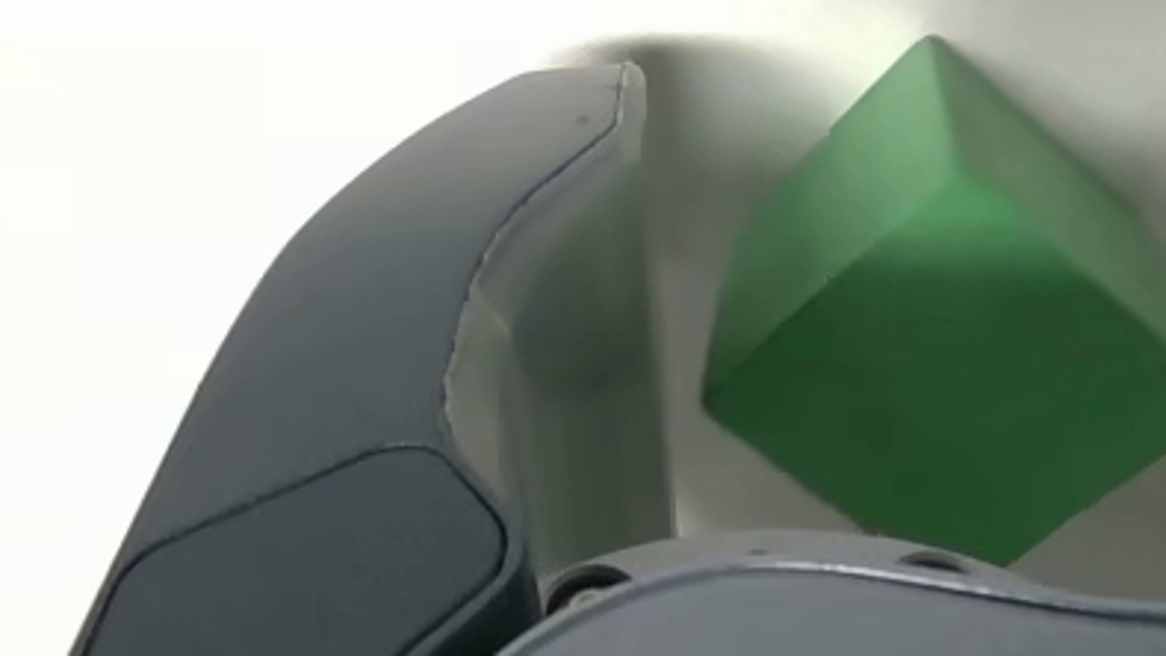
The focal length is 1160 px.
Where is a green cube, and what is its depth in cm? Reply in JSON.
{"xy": [963, 314], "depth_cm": 11.1}
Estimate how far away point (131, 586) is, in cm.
6.8
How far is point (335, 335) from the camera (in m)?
0.084
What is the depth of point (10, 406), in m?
0.200
